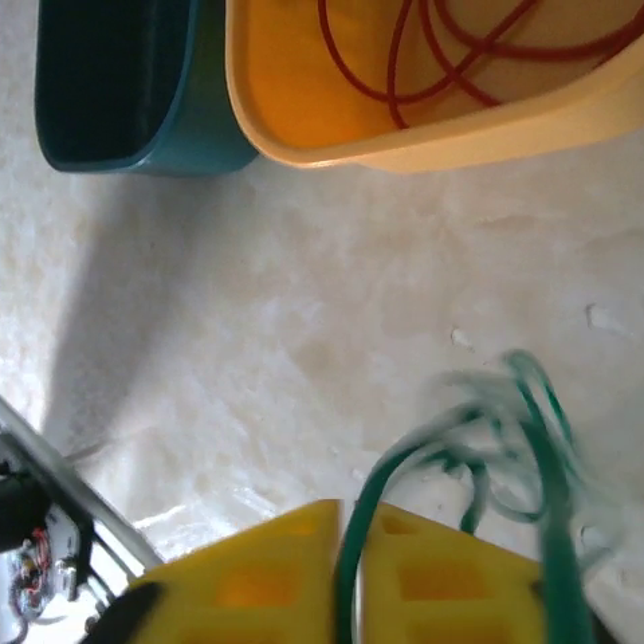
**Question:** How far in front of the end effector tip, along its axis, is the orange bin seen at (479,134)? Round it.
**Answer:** 7 cm

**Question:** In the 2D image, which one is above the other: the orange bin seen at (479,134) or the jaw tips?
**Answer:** the orange bin seen at (479,134)

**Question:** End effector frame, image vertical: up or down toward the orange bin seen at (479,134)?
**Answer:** up

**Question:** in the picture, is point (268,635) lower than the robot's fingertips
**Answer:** yes

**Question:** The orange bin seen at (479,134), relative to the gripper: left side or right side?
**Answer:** right

